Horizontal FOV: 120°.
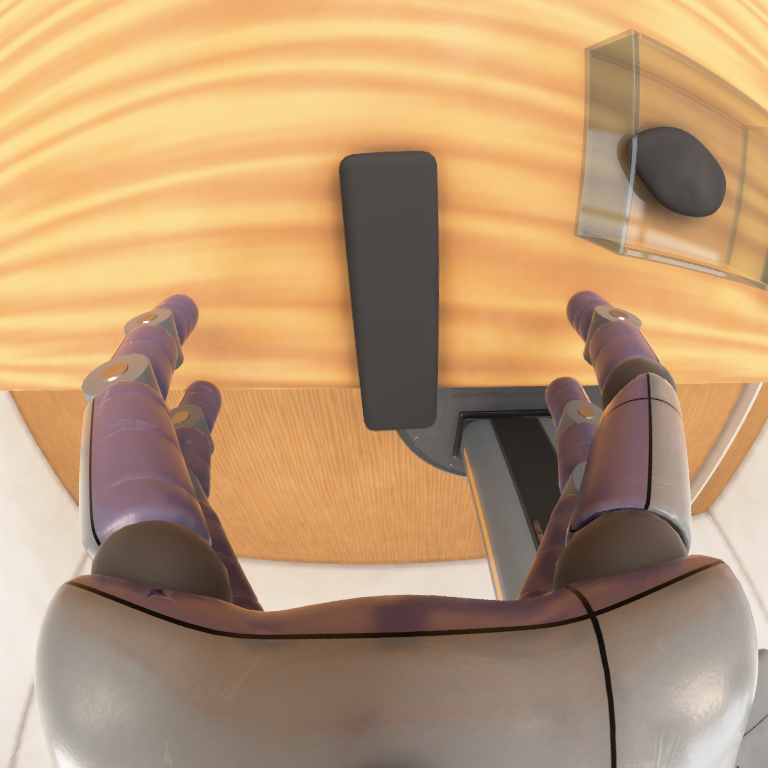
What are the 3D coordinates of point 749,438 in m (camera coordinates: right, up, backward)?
(2.091, -0.312, -1.328)

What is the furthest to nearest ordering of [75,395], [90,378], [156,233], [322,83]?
1. [75,395]
2. [156,233]
3. [322,83]
4. [90,378]

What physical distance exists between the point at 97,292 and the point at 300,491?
1277mm

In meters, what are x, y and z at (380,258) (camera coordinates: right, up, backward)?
(-0.001, 0.052, -0.146)

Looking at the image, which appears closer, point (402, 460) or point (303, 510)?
point (402, 460)

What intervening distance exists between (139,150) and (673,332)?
1.059 ft

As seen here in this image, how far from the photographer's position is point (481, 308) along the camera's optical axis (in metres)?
0.177

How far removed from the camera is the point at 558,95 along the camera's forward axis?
0.385 feet

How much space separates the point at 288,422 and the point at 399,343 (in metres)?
1.047

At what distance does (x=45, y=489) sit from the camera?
1.260 meters

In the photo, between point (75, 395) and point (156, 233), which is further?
point (75, 395)

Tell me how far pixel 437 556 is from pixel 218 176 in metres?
1.787

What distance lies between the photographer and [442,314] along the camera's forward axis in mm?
179

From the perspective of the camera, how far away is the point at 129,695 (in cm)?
1.9

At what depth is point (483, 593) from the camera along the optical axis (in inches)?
58.77

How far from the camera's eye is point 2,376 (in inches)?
7.47

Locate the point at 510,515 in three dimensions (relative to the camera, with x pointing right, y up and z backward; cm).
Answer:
(21.9, -22.8, -58.0)

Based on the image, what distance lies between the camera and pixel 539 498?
1.988 feet

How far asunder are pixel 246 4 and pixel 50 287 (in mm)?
196

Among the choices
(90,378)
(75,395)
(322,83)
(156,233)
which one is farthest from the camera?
(75,395)

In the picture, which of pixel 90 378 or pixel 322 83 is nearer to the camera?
pixel 90 378

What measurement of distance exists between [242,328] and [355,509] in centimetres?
133.3

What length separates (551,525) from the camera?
0.098m
